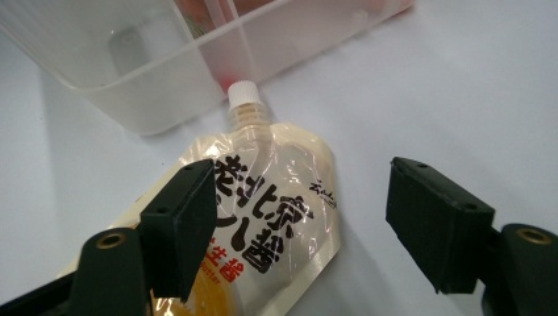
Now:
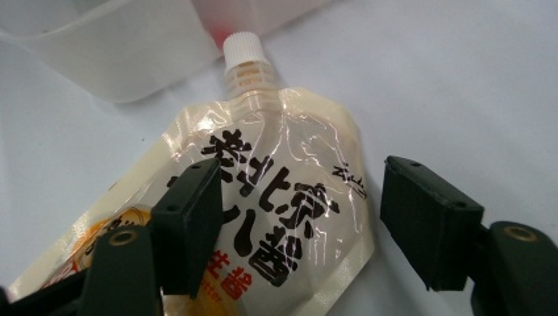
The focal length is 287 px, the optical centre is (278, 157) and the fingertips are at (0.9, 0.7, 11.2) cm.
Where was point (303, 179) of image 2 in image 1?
[287, 193]
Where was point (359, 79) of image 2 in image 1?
[336, 116]
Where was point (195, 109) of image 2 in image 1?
[205, 140]
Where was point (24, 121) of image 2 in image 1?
[70, 149]
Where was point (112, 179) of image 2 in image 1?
[138, 194]
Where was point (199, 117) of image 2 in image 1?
[207, 146]
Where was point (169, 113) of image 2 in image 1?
[184, 143]
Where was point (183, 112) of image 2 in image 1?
[195, 142]
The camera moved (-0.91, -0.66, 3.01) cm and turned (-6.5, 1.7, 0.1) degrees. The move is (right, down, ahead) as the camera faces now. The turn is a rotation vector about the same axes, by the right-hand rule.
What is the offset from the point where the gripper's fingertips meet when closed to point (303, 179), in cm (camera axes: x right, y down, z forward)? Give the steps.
Same point in image 1: (287, 193)
Lens distortion: small
Without the rotation = (287, 193) rotated by (6.5, -1.7, -0.1) degrees = (278, 160)
Parallax in x = 278 − 303 = -25 px
Pixels from centre = 278 − 278 = 0 px
Depth = (focal length × move right − pixels from centre × move ahead) / parallax = (287 × (-0.91) − 0 × 3.01) / (-25) = (-261.17 − 0) / (-25) = -261.17 / (-25) = 10.4 cm
Right of the camera = (x − centre x) × depth / focal length = (303 − 278) × 10.4 / 287 = 0.9 cm
Down from the camera = (y − centre y) × depth / focal length = (179 − 157) × 10.4 / 287 = 0.8 cm
From the fingertips = (right, down, depth) − fingertips = (0.9, 0.8, 10.4) − (0.9, 0.7, 11.2) = (0.0, 0.1, -0.8) cm
Between the fingers? yes
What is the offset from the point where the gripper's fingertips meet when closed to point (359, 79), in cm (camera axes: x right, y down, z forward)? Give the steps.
Same point in image 1: (336, 116)
Lens distortion: small
Without the rotation = (336, 116) rotated by (6.5, -1.7, -0.1) degrees = (328, 82)
Parallax in x = 328 − 359 = -31 px
Pixels from centre = 328 − 278 = 50 px
Depth = (focal length × move right − pixels from centre × move ahead) / parallax = (287 × (-0.91) − 50 × 3.01) / (-31) = (-261.17 − 150.5) / (-31) = -411.67 / (-31) = 13.3 cm
Right of the camera = (x − centre x) × depth / focal length = (359 − 278) × 13.3 / 287 = 3.8 cm
Down from the camera = (y − centre y) × depth / focal length = (79 − 157) × 13.3 / 287 = -3.6 cm
From the fingertips = (right, down, depth) − fingertips = (3.8, -3.6, 13.3) − (0.9, 0.7, 11.2) = (2.9, -4.3, 2.1) cm
Between the fingers? no
